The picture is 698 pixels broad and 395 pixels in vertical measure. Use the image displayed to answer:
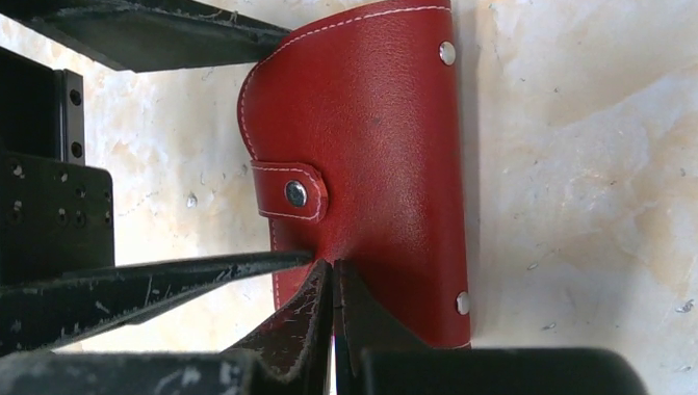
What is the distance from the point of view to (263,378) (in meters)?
0.033

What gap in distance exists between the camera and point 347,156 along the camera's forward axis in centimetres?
14.4

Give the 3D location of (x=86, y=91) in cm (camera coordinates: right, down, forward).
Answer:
(-17.6, -7.1, 30.1)

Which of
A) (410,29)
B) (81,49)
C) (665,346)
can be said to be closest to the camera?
(665,346)

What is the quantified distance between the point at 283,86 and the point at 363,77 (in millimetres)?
33

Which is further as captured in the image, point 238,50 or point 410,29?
point 238,50

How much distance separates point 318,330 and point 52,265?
10.6 centimetres

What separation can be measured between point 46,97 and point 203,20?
2.84 inches

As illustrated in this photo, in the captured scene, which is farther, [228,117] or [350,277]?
[228,117]

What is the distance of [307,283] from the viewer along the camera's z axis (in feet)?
0.393

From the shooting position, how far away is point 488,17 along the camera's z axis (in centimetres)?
13.5

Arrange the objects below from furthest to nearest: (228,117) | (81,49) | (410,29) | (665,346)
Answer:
(228,117) > (81,49) > (410,29) > (665,346)

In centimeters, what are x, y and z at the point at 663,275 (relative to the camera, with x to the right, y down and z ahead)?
(7.8, 1.9, 11.0)

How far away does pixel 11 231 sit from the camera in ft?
0.427

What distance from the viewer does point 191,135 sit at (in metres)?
0.229

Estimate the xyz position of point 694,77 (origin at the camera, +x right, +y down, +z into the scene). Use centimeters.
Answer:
(8.2, -2.8, 10.6)

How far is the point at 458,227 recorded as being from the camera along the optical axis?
13.5 centimetres

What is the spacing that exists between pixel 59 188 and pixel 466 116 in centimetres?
13.6

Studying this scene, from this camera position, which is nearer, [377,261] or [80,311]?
[80,311]

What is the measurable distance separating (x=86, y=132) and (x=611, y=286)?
0.316 metres

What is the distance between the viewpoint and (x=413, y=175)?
0.134 meters

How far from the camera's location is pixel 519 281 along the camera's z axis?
0.431 ft

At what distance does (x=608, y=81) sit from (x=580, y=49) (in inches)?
0.45
